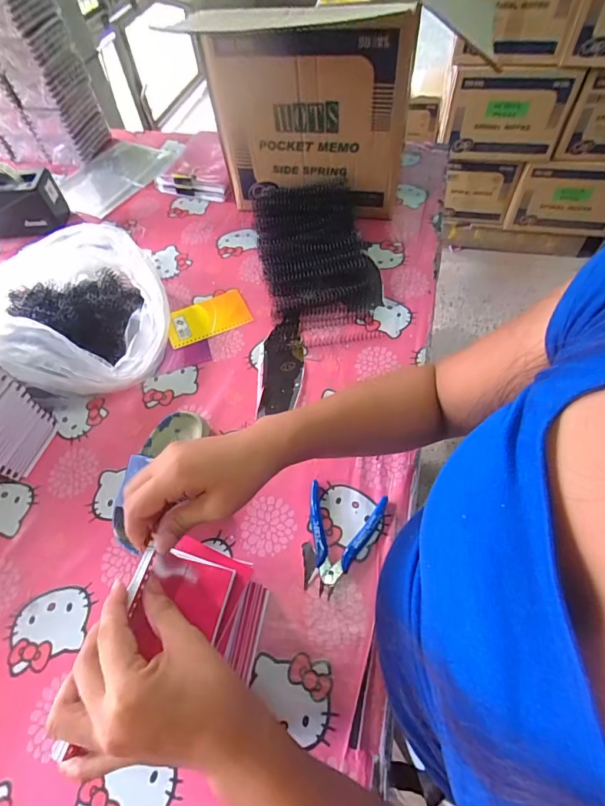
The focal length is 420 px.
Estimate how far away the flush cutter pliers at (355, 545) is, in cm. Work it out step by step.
Edges: (386, 496), (307, 584)
Real size parallel to the image plane ≈ 13.0 cm
Size in the image = √((386 - 307)² + (584 - 496)²) = 118 px
Distance = focal length · real size / size in the image = 420 · 13.0 / 118 = 46.3 cm
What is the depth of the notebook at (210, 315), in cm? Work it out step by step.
Edges: (168, 334), (246, 303)
Real size parallel to the image plane ≈ 13.1 cm
Size in the image = √((246 - 168)² + (334 - 303)²) = 84 px
Distance = focal length · real size / size in the image = 420 · 13.1 / 84 = 65.5 cm
